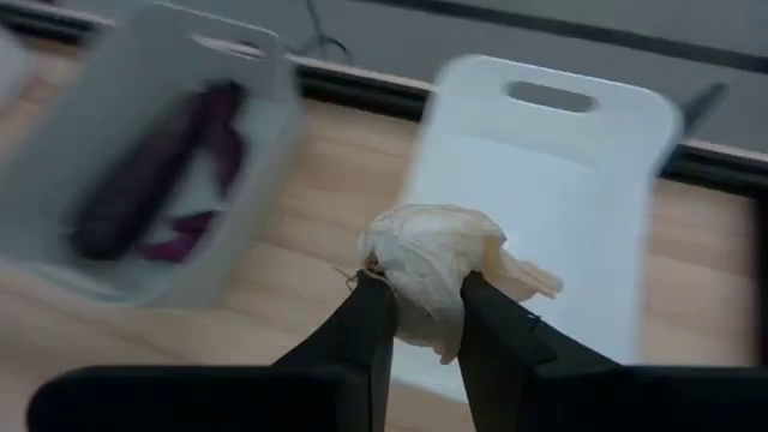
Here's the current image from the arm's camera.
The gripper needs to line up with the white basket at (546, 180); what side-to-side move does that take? Right by 10.7 centimeters
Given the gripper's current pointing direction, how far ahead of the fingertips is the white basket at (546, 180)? Roughly 18.7 centimeters
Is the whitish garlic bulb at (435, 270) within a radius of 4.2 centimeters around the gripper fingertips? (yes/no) Yes
